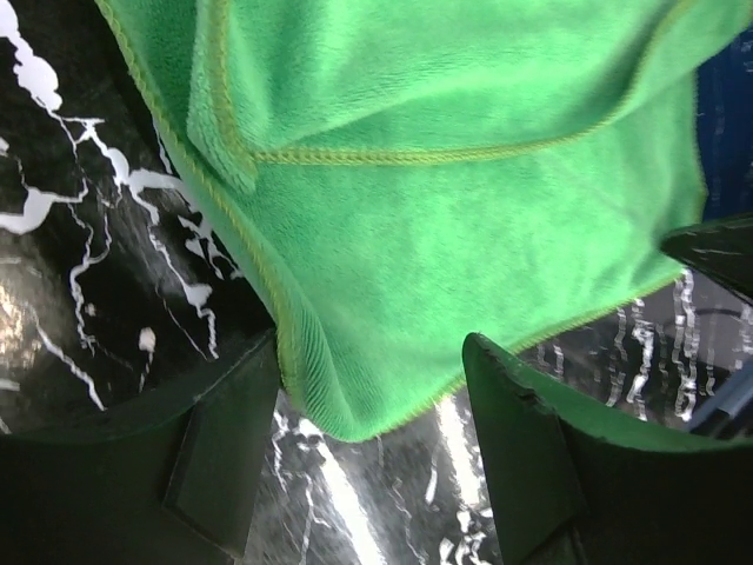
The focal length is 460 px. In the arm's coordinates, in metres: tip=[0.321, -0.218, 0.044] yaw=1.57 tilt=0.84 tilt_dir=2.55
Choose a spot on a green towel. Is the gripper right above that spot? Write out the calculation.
Green towel: pixel (421, 173)
Going straight down, the gripper lands at: (338, 327)
Error right in the picture ≈ 0.039 m
Error up in the picture ≈ 0.056 m
Picture right, in the arm's axes = (cos(yaw), sin(yaw)) = (cos(1.57), sin(1.57)) = (0.001, 1.000)
Picture up, in the arm's axes = (-sin(yaw), cos(yaw)) = (-1.000, 0.001)
Move = error right · picture right + error up · picture up = 0.039 · (0.001, 1.000) + 0.056 · (-1.000, 0.001) = (-0.056, 0.039) m
New position = tip + move = (0.321, -0.218) + (-0.056, 0.039) = (0.265, -0.179) m
Distance to move = √((-0.056)² + 0.039²) = 0.068 m
Lined up (within 0.02 m)? 0.068 ≥ 0.02, so no
